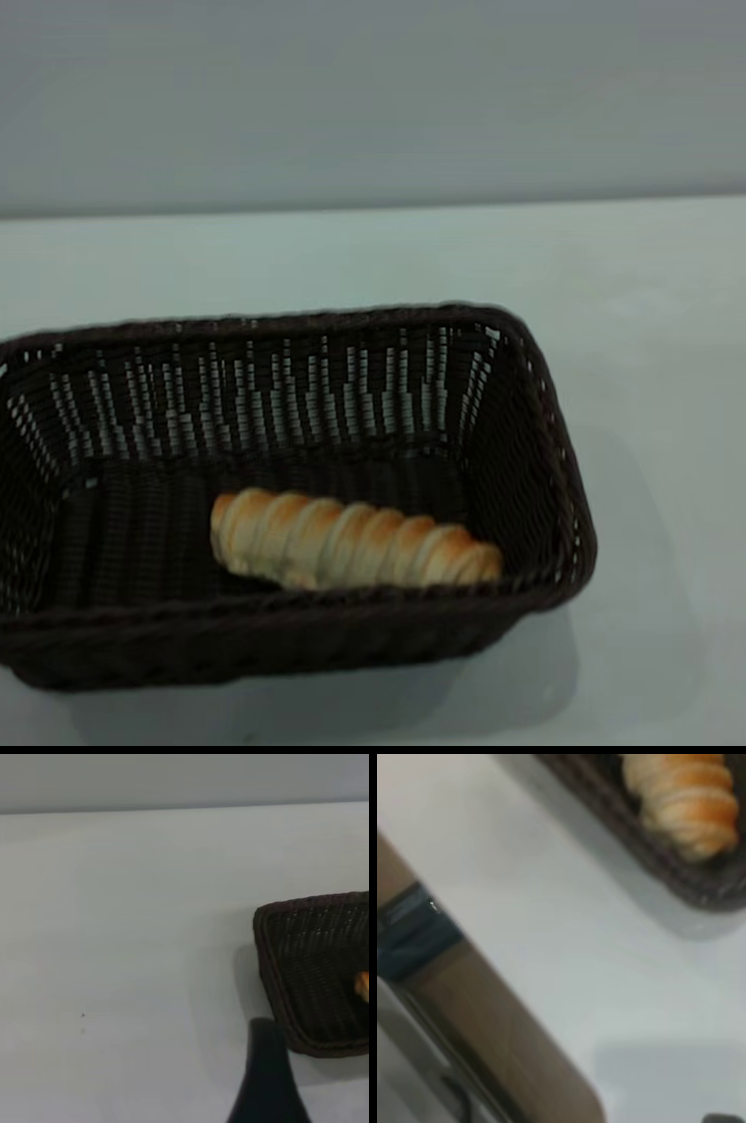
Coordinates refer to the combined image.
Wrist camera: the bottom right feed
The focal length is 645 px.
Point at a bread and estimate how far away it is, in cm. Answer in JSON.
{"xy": [680, 788], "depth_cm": 35.6}
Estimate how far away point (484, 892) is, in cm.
43.0
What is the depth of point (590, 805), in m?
0.329
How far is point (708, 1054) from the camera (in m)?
0.418
